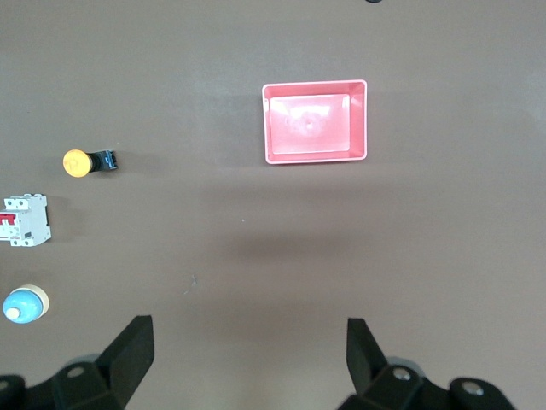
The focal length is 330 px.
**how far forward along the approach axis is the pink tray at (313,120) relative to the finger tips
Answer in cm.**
roughly 38.2cm

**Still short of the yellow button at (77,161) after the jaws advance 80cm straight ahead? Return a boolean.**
false

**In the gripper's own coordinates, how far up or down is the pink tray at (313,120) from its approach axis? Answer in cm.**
15.4cm up

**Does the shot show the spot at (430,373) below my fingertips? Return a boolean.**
true

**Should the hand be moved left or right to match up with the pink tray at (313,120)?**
right

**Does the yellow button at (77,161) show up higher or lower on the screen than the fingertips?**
higher

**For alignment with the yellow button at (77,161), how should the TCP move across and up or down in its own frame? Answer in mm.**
264mm to the left; 87mm up

